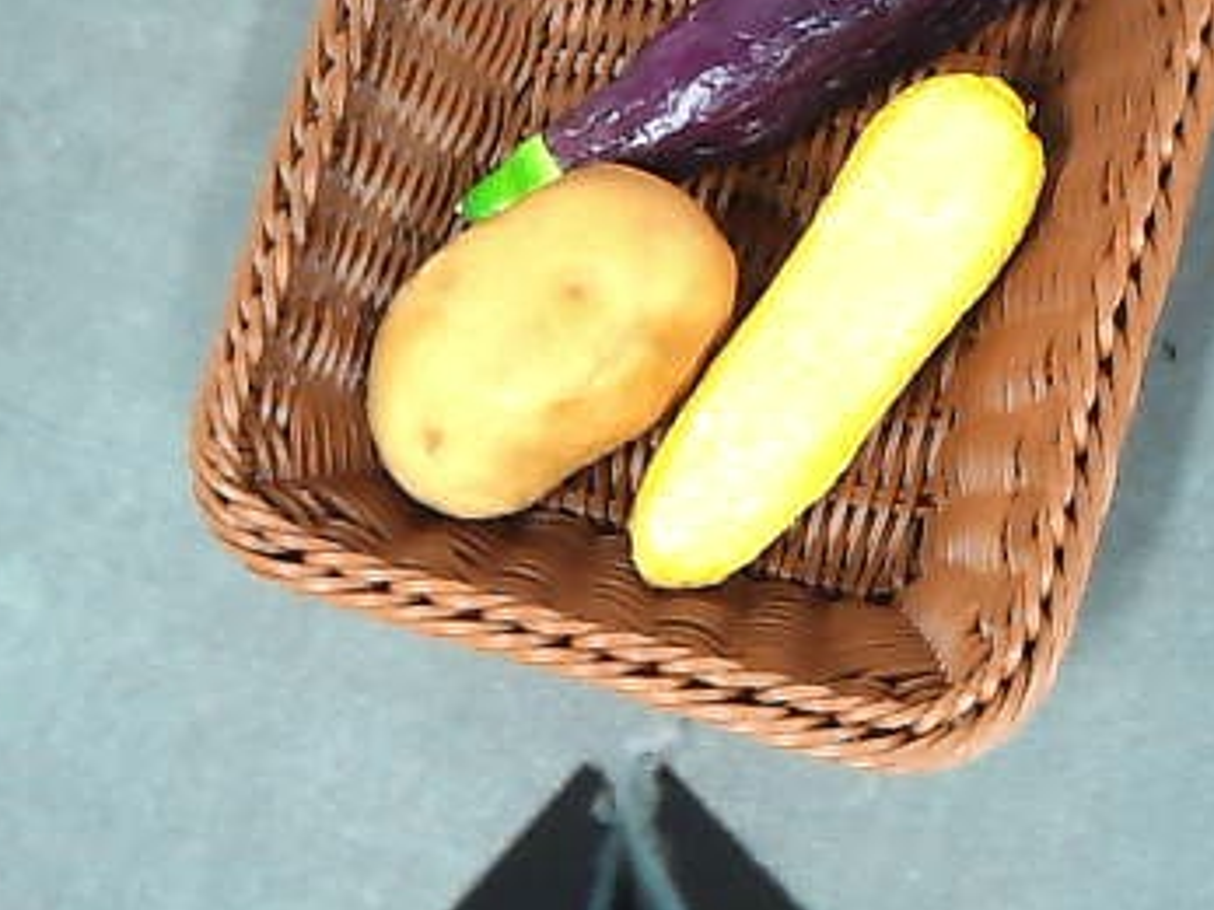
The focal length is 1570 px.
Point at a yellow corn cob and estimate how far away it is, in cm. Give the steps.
Position in the image: (841, 320)
Endpoints: (680, 587), (1007, 86)
Span in pixels = sqrt((1007 - 680)**2 + (587 - 86)**2) = 598 px
Physical span ~ 13.3 cm
Distance from the camera = focal length * physical span / span in pixels = 1570 * 13.3 / 598 = 34.9 cm
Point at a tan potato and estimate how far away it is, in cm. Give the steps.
Position in the image: (547, 334)
Endpoints: (376, 445), (718, 226)
Span in pixels = sqrt((718 - 376)**2 + (445 - 226)**2) = 406 px
Physical span ~ 9.1 cm
Distance from the camera = focal length * physical span / span in pixels = 1570 * 9.1 / 406 = 35.2 cm
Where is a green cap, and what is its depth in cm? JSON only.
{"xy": [512, 180], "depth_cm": 37.7}
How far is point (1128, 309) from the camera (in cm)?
32.8
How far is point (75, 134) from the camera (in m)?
0.43
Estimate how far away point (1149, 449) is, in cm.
38.6
